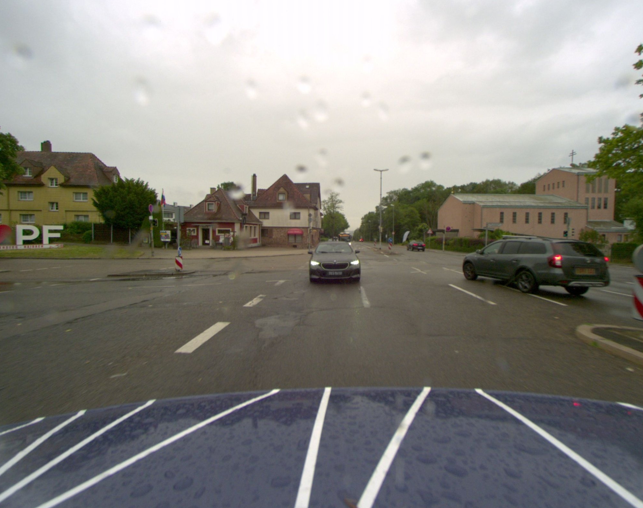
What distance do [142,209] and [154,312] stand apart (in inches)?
1033

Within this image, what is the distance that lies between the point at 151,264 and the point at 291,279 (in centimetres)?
1165

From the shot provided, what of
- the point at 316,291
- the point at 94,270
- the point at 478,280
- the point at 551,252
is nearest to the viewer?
the point at 551,252

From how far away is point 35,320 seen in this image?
256 inches

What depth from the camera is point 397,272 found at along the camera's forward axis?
13430 millimetres

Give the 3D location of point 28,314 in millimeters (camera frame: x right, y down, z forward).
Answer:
(-6591, 1355, 6858)

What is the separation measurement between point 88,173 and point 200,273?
3274 centimetres

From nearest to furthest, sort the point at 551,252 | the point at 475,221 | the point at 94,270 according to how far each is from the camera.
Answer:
the point at 551,252, the point at 94,270, the point at 475,221

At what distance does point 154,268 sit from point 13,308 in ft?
31.1

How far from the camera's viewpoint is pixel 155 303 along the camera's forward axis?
814 cm

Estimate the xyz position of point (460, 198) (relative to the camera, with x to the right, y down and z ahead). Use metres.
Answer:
(30.01, -12.07, 61.95)

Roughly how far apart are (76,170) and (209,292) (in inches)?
1542

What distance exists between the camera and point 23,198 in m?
35.1

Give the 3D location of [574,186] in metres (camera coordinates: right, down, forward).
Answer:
(53.07, -14.18, 59.40)

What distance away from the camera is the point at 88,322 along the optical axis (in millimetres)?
6355

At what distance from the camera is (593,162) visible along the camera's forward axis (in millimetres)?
12712

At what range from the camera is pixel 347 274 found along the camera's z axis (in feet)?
36.3

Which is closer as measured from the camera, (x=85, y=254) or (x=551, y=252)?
(x=551, y=252)

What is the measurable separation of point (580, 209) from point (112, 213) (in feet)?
251

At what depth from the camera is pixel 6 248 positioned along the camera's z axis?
68.9 feet

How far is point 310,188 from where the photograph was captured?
52389 millimetres

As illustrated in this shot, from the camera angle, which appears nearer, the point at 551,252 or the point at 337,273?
the point at 551,252
